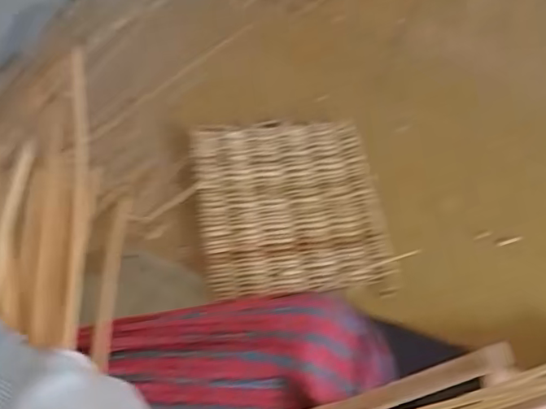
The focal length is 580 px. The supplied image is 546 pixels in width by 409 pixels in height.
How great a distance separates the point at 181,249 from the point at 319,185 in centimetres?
24.6

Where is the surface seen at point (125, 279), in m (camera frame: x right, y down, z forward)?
(-0.218, 0.111, 0.866)

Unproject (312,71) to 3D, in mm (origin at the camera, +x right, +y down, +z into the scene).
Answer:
(72, -247, 1079)

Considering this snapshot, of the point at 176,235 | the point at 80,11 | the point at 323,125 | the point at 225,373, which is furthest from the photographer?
the point at 80,11

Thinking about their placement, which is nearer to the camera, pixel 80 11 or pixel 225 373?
pixel 225 373

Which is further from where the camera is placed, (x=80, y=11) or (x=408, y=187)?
(x=80, y=11)

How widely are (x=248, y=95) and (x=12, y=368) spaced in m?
0.831

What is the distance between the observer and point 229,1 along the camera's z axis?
3.850 ft

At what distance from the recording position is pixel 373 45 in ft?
3.579

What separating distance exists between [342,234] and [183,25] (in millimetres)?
552

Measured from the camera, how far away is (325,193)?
94.5 cm

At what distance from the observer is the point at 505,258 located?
89.8 cm

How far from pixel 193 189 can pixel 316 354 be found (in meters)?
0.499

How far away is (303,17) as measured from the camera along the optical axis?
1.153 meters

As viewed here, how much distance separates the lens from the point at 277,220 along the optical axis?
0.918 m

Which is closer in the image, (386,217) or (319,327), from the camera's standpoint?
(319,327)

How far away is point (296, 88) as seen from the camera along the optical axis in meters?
1.069

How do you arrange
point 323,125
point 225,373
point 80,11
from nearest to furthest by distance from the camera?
point 225,373, point 323,125, point 80,11

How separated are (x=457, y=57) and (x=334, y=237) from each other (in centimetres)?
45.0

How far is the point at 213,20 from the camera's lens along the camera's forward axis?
1167 mm

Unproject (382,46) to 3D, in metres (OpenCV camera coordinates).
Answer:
(0.204, -0.295, 1.089)

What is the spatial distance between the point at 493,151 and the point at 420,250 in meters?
0.246

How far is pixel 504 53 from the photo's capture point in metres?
1.091
